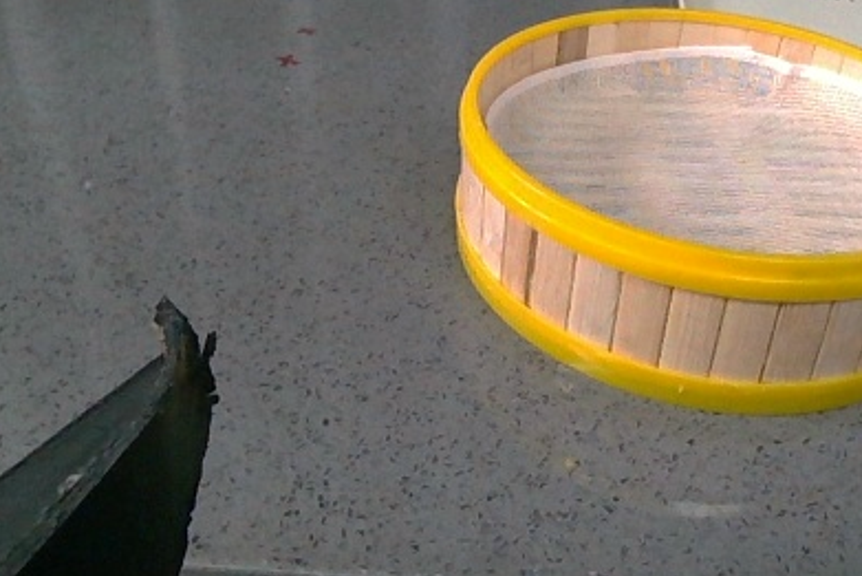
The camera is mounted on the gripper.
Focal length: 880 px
Q: Is the steamer basket at (675,318) right of the gripper or left of it? Tell me briefly.
A: Right, that's it.
Q: From the fingertips, how far forward (along the gripper axis) is the steamer basket at (675,318)? Tell me briefly.
A: Looks like 6.1 in.
